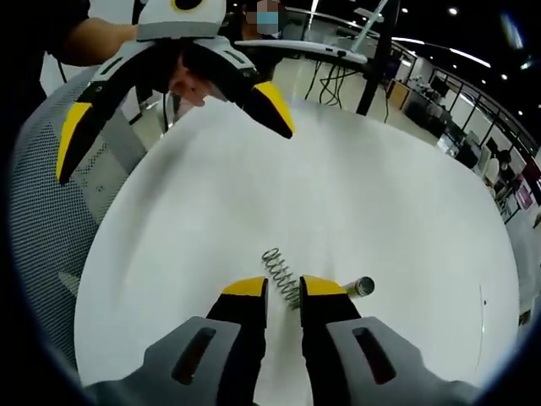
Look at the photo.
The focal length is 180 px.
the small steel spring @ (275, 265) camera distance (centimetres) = 13.9
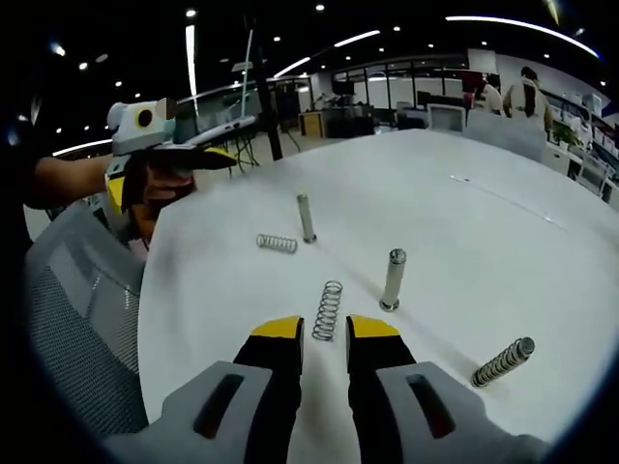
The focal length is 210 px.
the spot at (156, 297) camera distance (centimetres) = 18.8
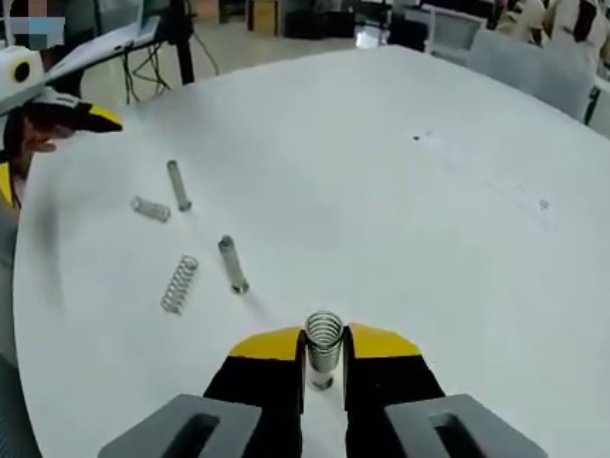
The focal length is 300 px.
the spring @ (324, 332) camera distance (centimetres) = 12.3
